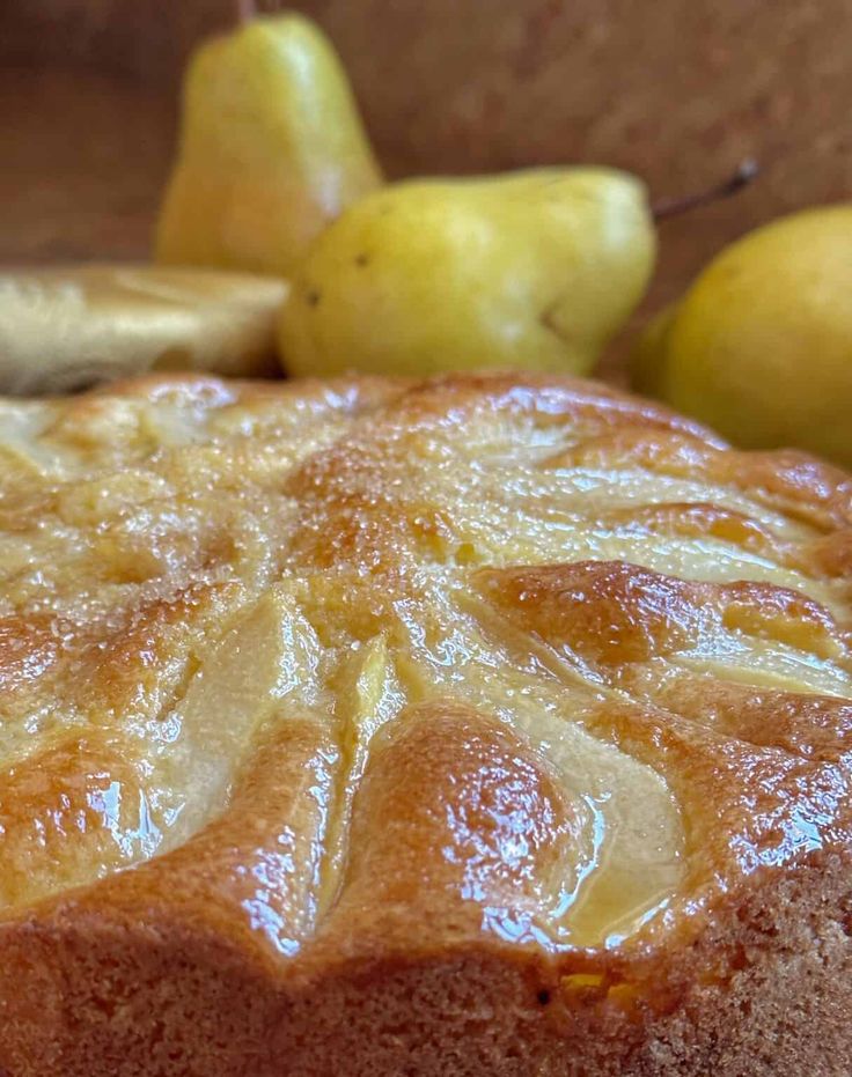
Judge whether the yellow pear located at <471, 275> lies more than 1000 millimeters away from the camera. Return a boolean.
false
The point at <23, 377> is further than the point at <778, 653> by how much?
Roughly 133 millimeters farther from the camera.
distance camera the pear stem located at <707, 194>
The camera is 463 millimeters from the pear stem located at <707, 194>.
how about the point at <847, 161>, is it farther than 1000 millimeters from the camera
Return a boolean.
false
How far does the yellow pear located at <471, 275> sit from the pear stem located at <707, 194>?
That's roughly 79 millimeters.
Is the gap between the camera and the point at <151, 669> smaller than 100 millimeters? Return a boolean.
false
